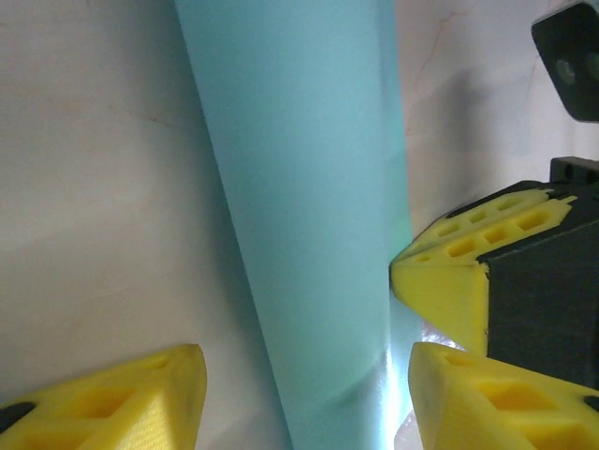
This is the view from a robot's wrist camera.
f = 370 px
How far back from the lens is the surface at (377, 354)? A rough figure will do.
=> 11 centimetres.
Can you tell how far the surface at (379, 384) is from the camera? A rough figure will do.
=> 11 centimetres.
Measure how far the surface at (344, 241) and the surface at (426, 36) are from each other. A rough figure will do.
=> 10 centimetres.
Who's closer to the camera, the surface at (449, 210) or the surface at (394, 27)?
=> The surface at (394, 27).
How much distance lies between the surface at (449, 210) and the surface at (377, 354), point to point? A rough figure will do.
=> 9 centimetres.
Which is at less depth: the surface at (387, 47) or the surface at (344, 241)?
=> The surface at (344, 241).
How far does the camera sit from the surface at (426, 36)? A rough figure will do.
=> 14 centimetres.
